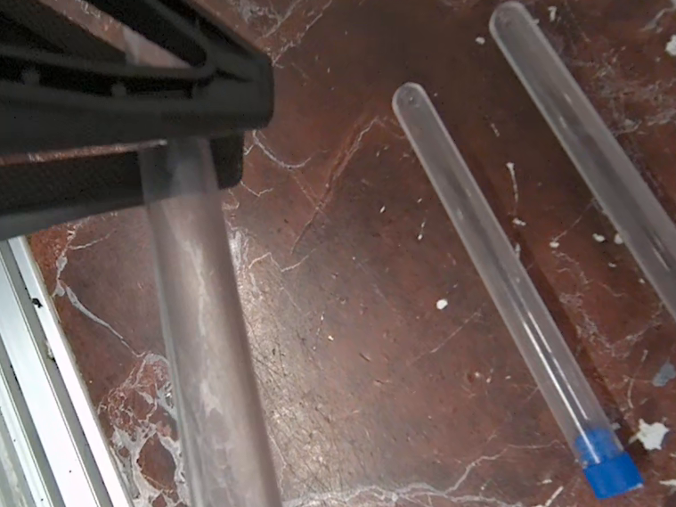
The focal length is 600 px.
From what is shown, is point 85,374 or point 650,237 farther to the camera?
point 85,374

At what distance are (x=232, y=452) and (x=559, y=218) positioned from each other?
0.185 meters

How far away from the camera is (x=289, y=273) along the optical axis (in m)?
0.272

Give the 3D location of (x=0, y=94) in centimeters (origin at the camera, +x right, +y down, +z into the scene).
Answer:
(-5.0, -2.2, 8.5)

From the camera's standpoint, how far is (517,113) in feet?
0.822

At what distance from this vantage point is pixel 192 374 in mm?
97

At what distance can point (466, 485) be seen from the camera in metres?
0.244

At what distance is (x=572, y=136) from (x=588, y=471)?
11.2cm

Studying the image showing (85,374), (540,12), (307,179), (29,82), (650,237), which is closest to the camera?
(29,82)

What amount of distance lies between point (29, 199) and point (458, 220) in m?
0.172

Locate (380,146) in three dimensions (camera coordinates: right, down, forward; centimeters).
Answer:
(1.6, -4.1, 26.5)

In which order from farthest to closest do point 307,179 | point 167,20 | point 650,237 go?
point 307,179, point 650,237, point 167,20

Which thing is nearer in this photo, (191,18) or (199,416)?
(199,416)

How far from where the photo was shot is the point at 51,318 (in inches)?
12.20

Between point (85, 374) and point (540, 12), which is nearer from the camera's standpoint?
point (540, 12)

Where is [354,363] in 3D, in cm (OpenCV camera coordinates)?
(0.6, 4.5, 26.0)

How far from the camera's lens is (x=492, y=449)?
9.54 inches

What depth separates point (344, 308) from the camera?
0.866 ft

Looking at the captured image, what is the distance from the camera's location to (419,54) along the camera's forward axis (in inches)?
10.35

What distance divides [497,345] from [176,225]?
16.8 centimetres

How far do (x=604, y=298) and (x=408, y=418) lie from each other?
0.084 metres

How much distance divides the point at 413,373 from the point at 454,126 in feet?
0.311

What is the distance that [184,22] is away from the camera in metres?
0.117
